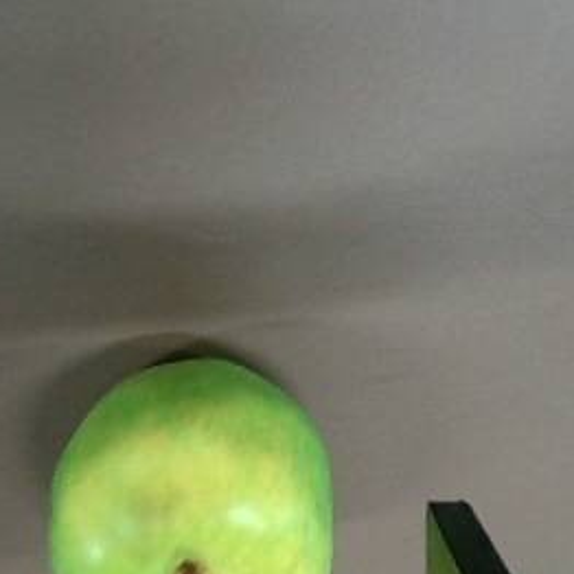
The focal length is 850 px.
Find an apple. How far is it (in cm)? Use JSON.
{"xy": [191, 535], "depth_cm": 21.2}
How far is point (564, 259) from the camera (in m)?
0.255
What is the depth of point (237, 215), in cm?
24.6
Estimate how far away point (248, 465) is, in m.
0.217
